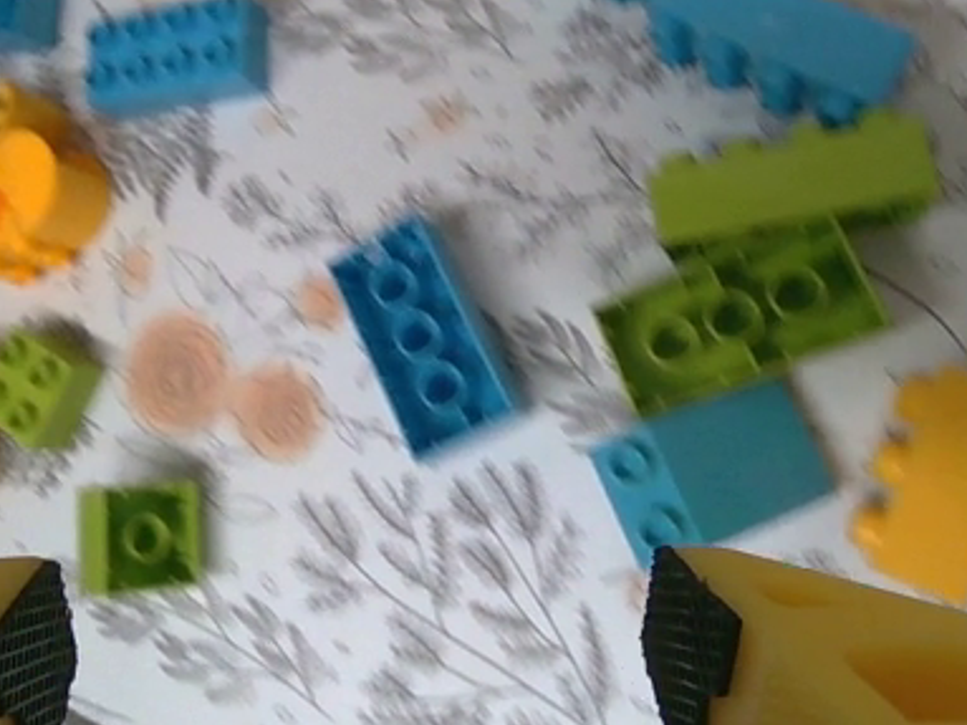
Prompt: The square blue brick seen at (710, 471) and the small green brick seen at (145, 529): which one is farther from the gripper's fingertips?
Response: The small green brick

Prompt: Pretend the robot grabs the square blue brick seen at (710, 471) and brings it to the slanted blue brick seen at (443, 370). Does the gripper carry it left or right in the frame?
Response: Left

Prompt: Does the slanted blue brick seen at (443, 370) need to move down or up in the image so that it reaches the small green brick seen at (145, 529)?
Response: Down

